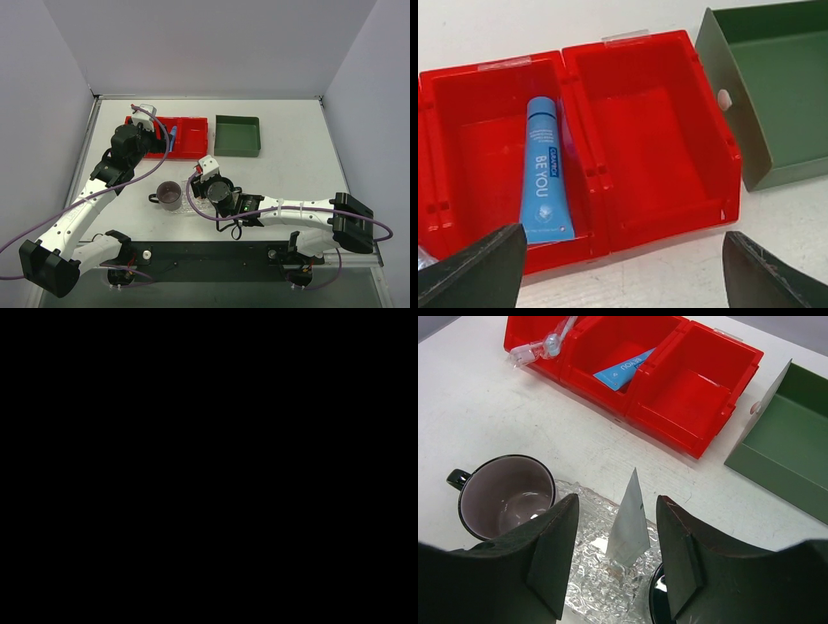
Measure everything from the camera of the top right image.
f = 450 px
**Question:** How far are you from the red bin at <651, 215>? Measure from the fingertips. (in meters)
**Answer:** 0.234 m

